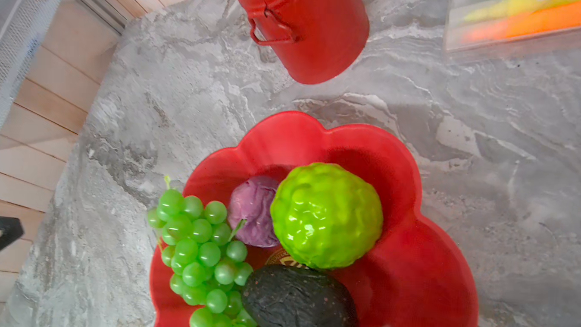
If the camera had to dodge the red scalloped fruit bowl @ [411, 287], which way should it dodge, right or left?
Left
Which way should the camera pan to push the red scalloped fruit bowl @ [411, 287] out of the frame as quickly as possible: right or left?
Left
